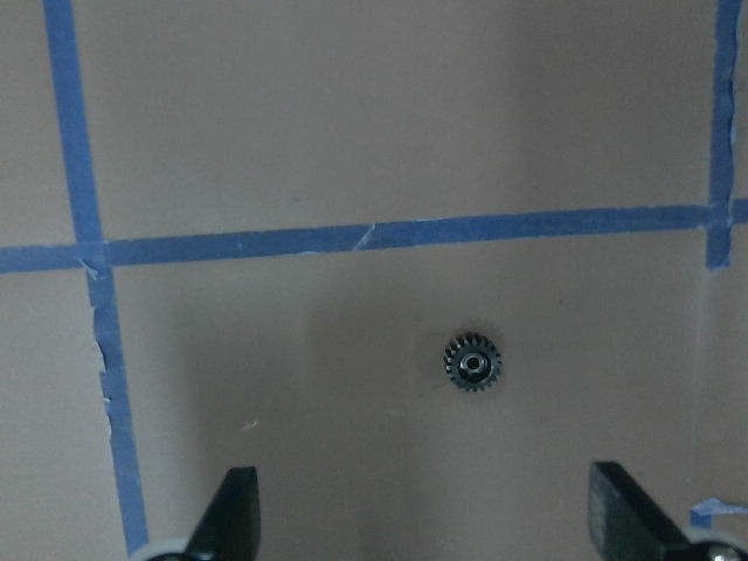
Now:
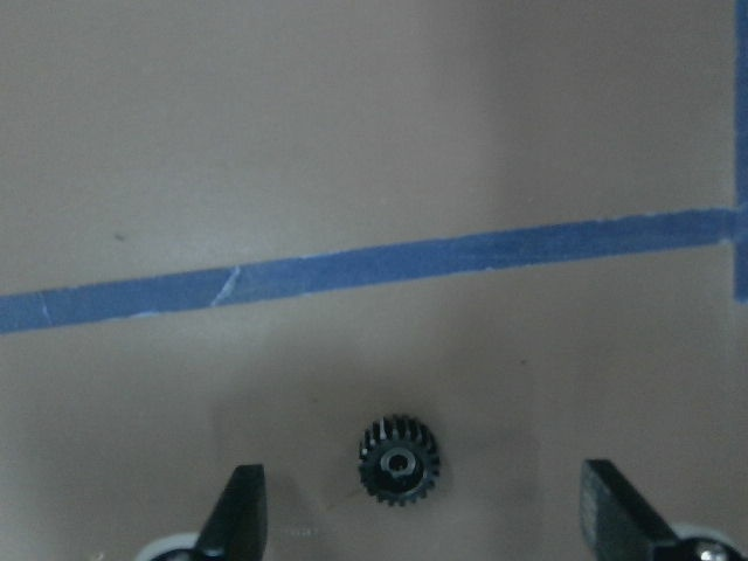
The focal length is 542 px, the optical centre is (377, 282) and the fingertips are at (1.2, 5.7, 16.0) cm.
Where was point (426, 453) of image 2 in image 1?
[493, 356]
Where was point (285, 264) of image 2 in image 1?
[405, 225]
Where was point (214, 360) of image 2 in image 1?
[351, 287]
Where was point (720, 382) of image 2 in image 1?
[693, 326]
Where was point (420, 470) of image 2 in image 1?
[488, 368]
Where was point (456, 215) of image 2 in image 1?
[523, 198]
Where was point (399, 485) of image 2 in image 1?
[472, 378]
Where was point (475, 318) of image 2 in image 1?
[529, 269]
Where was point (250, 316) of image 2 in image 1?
[378, 258]
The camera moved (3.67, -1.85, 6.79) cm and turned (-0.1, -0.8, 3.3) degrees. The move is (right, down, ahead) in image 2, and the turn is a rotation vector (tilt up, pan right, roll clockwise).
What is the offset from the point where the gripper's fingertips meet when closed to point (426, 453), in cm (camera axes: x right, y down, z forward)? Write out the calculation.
Match in image 1: (493, 356)
Lens distortion: small
With the camera's turn undone = (493, 356) rotated by (0.1, 0.8, -3.3) degrees = (505, 348)
Shift in y = 348 - 453 = -105 px
Pixels from centre = 348 - 282 = 66 px
Depth = (focal length × move down - pixels from centre × move ahead) / shift = (542 × (-1.85) - 66 × 6.79) / (-105) = (-1002.7 - 448.14) / (-105) = -1450.84 / (-105) = 13.8 cm
Right of the camera = (x - centre x) × depth / focal length = (426 - 377) × 13.8 / 542 = 1.2 cm
Down from the camera = (y - centre y) × depth / focal length = (453 - 282) × 13.8 / 542 = 4.4 cm
Offset = (right, down, depth) - fingertips = (1.2, 4.4, 13.8) - (1.2, 5.7, 16.0) = (0.0, -1.3, -2.2) cm
If I closed now, would that point be between the fingertips? maybe
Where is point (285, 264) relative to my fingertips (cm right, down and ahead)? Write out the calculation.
Match in image 1: (405, 225)
Lens distortion: small
With the camera's turn undone = (405, 225) rotated by (0.1, 0.8, -3.3) degrees = (409, 222)
Shift in x = 409 - 285 = 124 px
Pixels from centre = 409 - 377 = 32 px
Depth = (focal length × move right - pixels from centre × move ahead) / shift = (542 × 3.67 - 32 × 6.79) / 124 = (1989.14 - 217.28) / 124 = 1771.86 / 124 = 14.3 cm
Right of the camera = (x - centre x) × depth / focal length = (285 - 377) × 14.3 / 542 = -2.4 cm
Down from the camera = (y - centre y) × depth / focal length = (264 - 282) × 14.3 / 542 = -0.5 cm
Offset = (right, down, depth) - fingertips = (-2.4, -0.5, 14.3) - (1.2, 5.7, 16.0) = (-3.6, -6.2, -1.7) cm
If I closed now, would that point be between the fingertips? no
